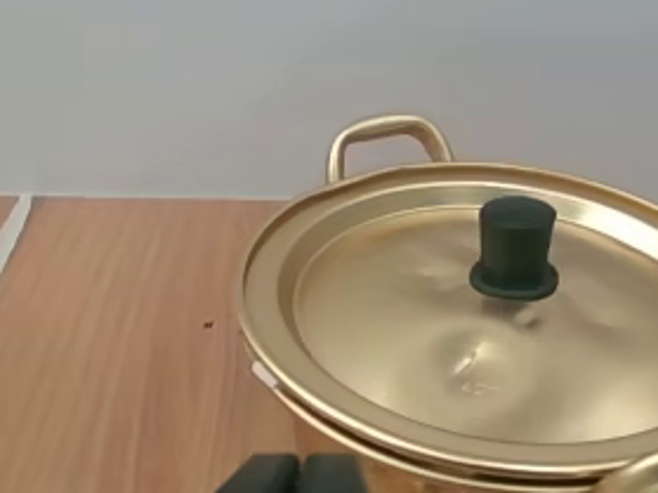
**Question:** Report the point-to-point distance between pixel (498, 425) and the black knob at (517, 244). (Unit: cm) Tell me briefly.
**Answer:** The segment joining pixel (498, 425) and the black knob at (517, 244) has a length of 6.0 cm.

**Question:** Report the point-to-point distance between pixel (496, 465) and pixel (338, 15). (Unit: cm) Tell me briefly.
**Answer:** The segment joining pixel (496, 465) and pixel (338, 15) has a length of 28.6 cm.

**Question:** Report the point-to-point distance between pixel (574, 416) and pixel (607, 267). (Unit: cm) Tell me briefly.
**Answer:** The segment joining pixel (574, 416) and pixel (607, 267) has a length of 7.9 cm.

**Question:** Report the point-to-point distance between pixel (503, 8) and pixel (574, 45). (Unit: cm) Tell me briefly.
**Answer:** The segment joining pixel (503, 8) and pixel (574, 45) has a length of 4.2 cm.

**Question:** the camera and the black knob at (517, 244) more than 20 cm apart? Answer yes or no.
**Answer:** yes

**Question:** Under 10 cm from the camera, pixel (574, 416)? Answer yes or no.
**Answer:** no

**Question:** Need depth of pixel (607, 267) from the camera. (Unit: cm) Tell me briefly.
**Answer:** The distance between the lens and pixel (607, 267) is 30.2 cm.

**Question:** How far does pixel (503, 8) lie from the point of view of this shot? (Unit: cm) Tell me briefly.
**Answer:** Pixel (503, 8) has a depth from the camera of 44.3 cm.

